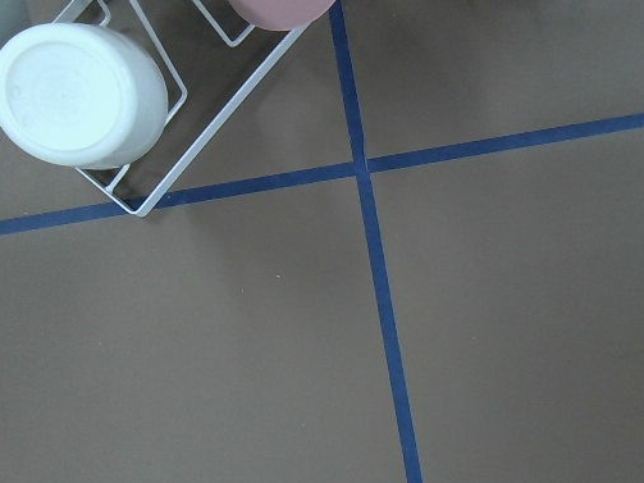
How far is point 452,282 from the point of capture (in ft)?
1.293

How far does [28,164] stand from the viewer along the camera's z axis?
41.8 cm

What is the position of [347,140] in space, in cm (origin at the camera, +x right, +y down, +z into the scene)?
(1.8, -6.9, 40.7)

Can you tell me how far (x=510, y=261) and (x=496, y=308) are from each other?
3.2cm

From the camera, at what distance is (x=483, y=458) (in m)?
0.382

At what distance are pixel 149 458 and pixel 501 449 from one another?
0.765 feet

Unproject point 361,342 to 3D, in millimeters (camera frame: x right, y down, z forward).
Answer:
(27, 68, 394)

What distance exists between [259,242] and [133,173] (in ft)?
0.320

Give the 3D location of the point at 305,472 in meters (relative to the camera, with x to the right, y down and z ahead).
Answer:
(-0.011, 0.152, 0.388)

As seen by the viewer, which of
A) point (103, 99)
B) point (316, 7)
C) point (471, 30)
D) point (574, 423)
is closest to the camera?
point (103, 99)

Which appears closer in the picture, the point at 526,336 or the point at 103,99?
the point at 103,99

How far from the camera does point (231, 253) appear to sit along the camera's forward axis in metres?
0.405

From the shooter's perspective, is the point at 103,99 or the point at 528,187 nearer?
the point at 103,99

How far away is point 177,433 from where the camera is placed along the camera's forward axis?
1.297 feet

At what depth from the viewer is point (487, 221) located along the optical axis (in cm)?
39.7

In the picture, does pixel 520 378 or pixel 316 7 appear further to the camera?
pixel 520 378

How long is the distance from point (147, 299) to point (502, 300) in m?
0.238

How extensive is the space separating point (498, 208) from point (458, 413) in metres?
0.139

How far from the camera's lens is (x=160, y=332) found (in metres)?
0.402

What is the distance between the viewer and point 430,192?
1.315ft

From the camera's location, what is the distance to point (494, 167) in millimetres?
400

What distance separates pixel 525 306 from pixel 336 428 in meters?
0.150

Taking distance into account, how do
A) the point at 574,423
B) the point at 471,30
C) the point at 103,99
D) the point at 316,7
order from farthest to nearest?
1. the point at 471,30
2. the point at 574,423
3. the point at 316,7
4. the point at 103,99
